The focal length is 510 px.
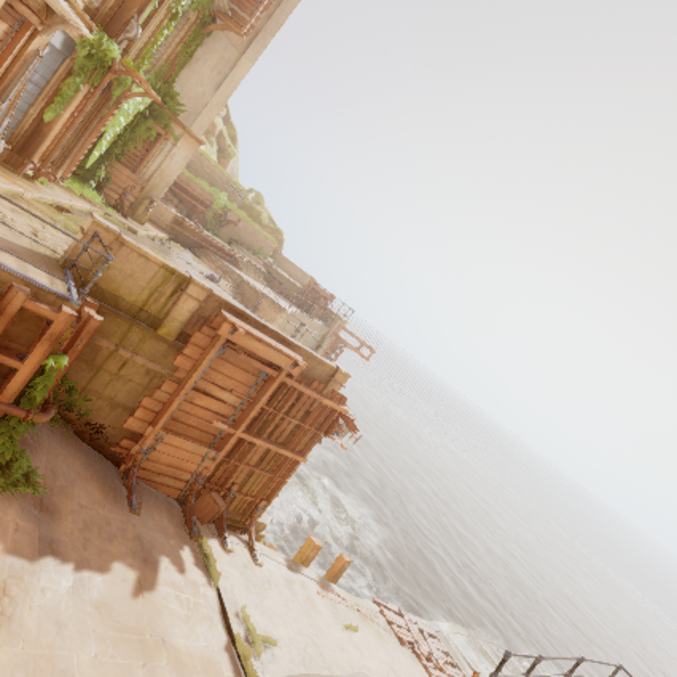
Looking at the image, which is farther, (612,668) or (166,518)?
(612,668)

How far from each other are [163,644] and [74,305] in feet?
19.8

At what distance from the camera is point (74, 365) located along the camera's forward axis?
11.0 m

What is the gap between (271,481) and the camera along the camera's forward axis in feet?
48.9

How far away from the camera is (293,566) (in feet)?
53.1

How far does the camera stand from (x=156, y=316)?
37.7ft

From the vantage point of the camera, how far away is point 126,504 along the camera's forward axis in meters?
11.3

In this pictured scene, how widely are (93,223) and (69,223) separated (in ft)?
13.1

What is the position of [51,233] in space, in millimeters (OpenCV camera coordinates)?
(-6622, -2439, 11631)

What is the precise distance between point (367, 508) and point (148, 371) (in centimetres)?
2725

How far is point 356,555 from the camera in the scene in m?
27.4

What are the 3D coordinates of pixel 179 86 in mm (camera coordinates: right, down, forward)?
(-6451, -10199, 20139)

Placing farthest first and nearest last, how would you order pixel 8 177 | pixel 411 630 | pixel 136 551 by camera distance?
pixel 411 630, pixel 8 177, pixel 136 551

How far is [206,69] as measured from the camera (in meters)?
20.5

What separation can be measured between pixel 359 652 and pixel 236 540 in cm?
499

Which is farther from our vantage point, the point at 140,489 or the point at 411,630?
the point at 411,630

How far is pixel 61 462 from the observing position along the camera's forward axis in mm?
10373

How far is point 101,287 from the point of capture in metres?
10.6

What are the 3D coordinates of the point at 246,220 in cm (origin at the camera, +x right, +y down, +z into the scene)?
(-621, -795, 3385)

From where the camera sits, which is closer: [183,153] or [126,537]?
[126,537]

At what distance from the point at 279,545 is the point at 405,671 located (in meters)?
7.52

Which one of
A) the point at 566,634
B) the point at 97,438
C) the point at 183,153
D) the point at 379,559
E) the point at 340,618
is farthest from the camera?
the point at 566,634

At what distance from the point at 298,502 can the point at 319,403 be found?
14.4 metres
